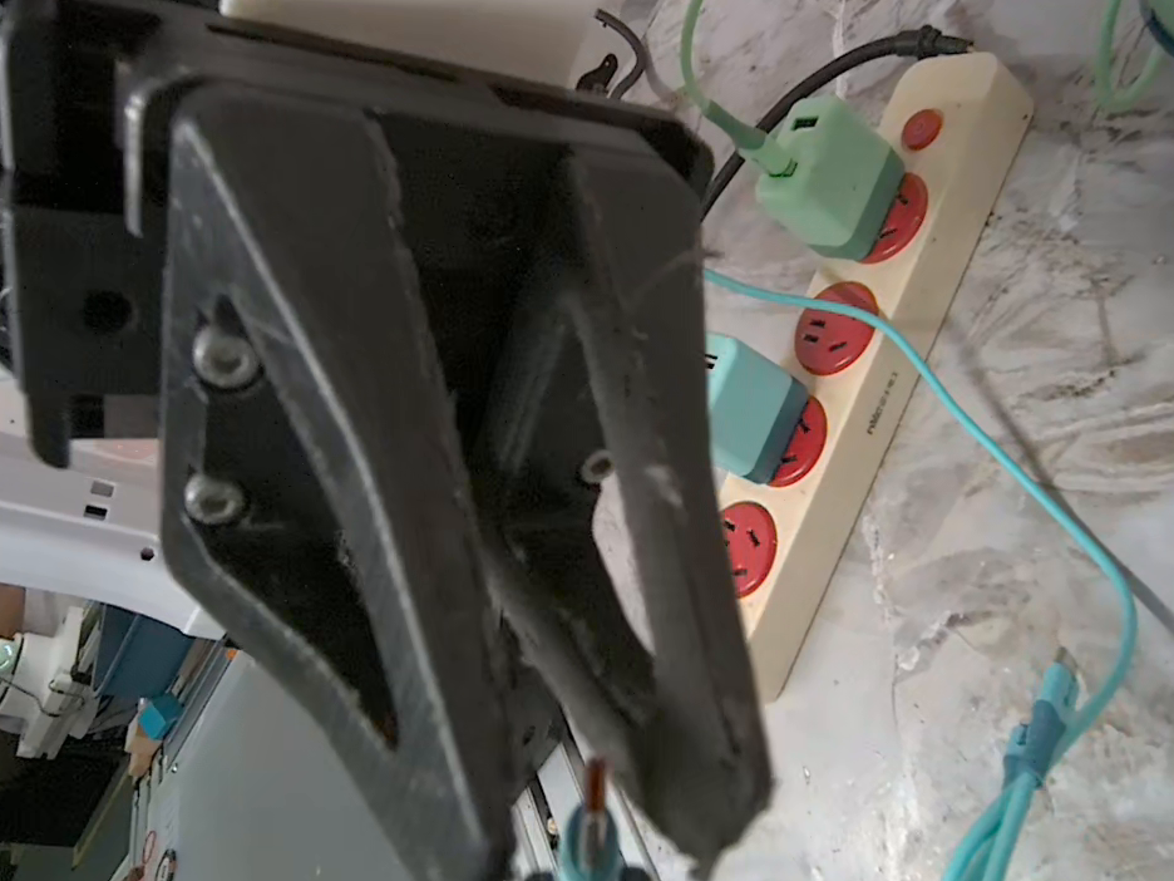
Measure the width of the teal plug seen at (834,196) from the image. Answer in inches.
Approx. 2 in.
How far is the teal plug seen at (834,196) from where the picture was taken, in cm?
Approx. 31 cm.
